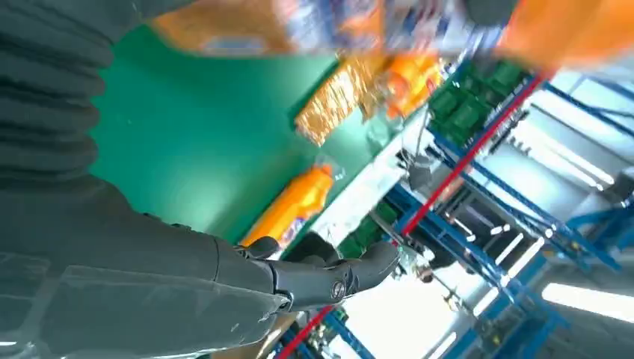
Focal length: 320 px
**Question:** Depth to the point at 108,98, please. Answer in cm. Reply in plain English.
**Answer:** From where the picture was taken, the point at 108,98 is about 22.7 centimeters away.

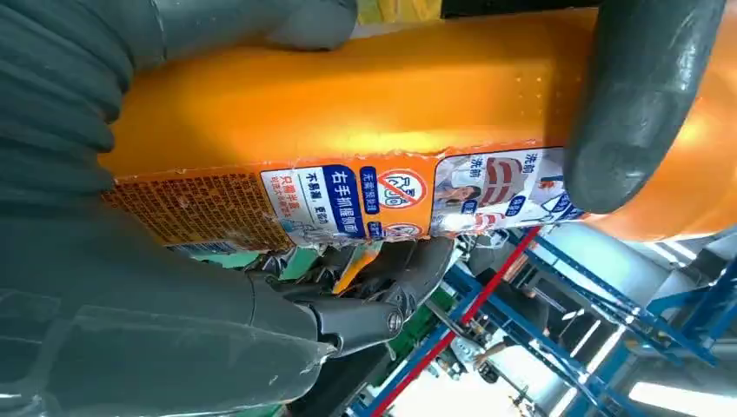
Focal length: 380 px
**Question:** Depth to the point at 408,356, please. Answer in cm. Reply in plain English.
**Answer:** From where the picture was taken, the point at 408,356 is about 255.0 centimeters away.

